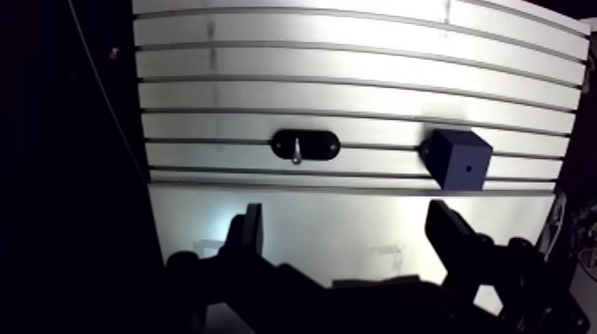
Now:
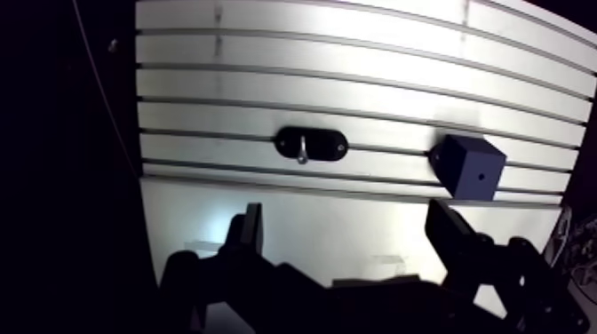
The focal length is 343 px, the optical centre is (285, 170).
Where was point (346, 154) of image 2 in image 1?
[339, 152]
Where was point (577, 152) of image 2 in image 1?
[568, 139]
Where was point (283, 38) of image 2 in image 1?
[274, 47]
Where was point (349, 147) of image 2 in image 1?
[341, 145]
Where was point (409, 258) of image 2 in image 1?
[405, 247]
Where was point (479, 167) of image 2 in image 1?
[466, 159]
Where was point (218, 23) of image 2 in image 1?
[212, 36]
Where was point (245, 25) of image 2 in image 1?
[237, 37]
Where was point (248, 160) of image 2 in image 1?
[247, 162]
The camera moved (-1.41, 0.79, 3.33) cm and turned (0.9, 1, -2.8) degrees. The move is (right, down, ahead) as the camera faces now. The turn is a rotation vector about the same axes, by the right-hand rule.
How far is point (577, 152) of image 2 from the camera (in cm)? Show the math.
Match in image 1: (568, 139)
Lens distortion: too large to triangulate
Depth by eye ≈ 48.1 cm
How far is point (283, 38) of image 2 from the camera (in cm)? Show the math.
Match in image 1: (274, 47)
Lens distortion: too large to triangulate
Depth by eye ≈ 42.8 cm
